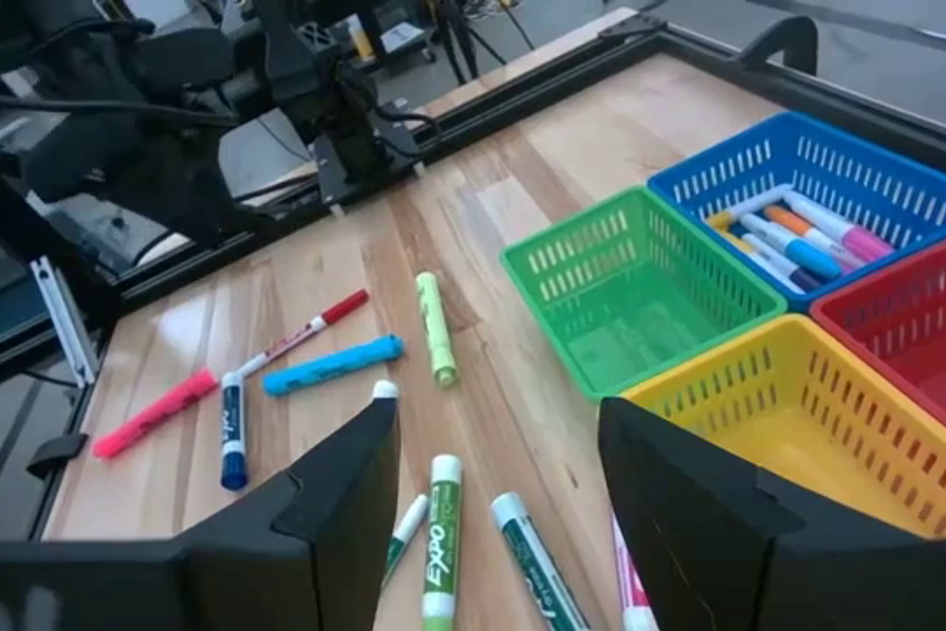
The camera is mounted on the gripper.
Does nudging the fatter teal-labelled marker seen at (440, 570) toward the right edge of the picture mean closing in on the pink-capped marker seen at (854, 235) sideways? yes
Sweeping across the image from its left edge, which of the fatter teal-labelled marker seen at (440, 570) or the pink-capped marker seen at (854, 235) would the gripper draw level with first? the fatter teal-labelled marker
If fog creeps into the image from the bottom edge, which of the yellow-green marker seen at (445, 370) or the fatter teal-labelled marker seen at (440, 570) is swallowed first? the fatter teal-labelled marker
